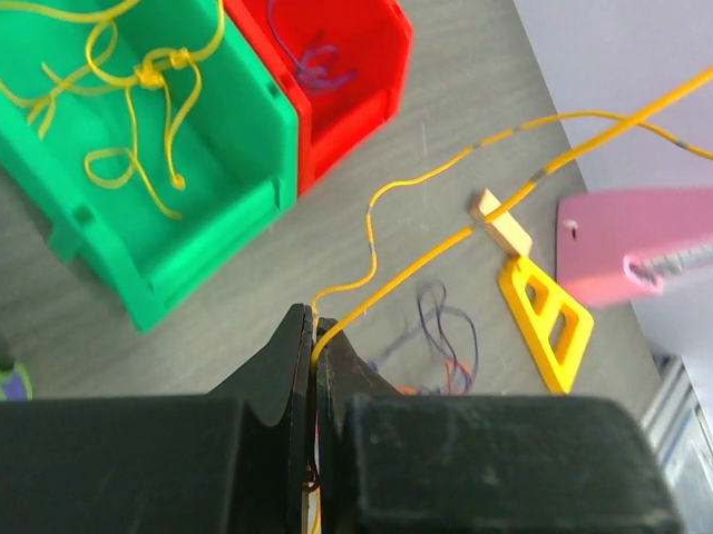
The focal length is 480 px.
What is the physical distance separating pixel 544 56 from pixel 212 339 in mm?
533

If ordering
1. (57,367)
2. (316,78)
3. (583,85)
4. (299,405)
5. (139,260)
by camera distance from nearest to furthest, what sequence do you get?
(299,405) < (57,367) < (139,260) < (316,78) < (583,85)

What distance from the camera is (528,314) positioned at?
44.7 centimetres

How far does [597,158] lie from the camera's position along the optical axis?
0.611 metres

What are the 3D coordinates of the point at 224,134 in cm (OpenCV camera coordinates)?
(-7.7, -7.7, 27.5)

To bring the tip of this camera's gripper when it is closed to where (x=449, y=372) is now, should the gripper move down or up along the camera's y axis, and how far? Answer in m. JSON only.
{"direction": "down", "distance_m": 0.066}

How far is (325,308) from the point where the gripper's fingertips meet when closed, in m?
0.184

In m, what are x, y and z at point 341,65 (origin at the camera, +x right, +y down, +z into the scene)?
(-0.011, -0.146, 0.347)

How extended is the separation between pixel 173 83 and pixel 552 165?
41.5 cm

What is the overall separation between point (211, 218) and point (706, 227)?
16.41 inches

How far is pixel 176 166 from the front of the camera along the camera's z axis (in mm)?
280

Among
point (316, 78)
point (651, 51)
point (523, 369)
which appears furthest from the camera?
point (651, 51)

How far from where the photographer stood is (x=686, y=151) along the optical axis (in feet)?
1.809

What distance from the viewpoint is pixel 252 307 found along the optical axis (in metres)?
0.299

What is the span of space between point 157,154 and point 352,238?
14.7cm

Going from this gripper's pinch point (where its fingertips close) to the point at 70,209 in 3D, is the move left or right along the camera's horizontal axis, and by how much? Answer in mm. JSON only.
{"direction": "left", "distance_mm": 95}

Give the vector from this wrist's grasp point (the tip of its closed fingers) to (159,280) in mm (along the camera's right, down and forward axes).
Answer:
(-80, -12, 74)

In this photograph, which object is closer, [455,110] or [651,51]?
[455,110]

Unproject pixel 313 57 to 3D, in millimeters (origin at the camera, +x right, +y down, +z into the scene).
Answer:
(-32, -153, 348)

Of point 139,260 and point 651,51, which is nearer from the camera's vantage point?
point 139,260

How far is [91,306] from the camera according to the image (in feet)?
0.796

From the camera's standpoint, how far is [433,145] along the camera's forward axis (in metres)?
0.430

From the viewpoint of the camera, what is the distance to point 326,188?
350 millimetres

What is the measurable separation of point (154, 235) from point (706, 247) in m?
0.453

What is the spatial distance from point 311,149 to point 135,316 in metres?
0.141

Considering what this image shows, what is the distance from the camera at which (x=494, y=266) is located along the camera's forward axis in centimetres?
45.3

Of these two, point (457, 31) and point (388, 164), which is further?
point (457, 31)
